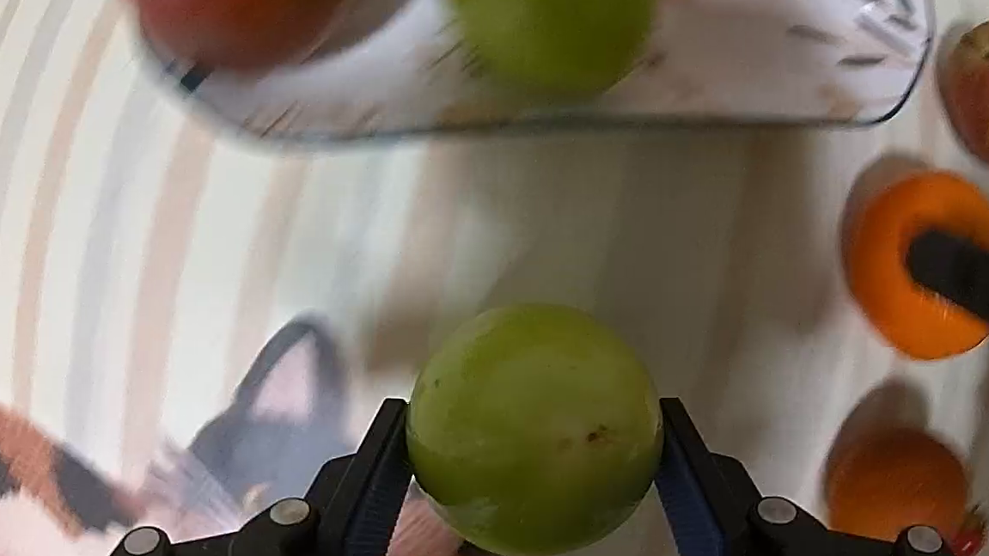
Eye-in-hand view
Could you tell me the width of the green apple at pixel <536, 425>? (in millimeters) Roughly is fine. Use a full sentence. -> Side to side, the width of the green apple at pixel <536, 425> is about 47 mm.
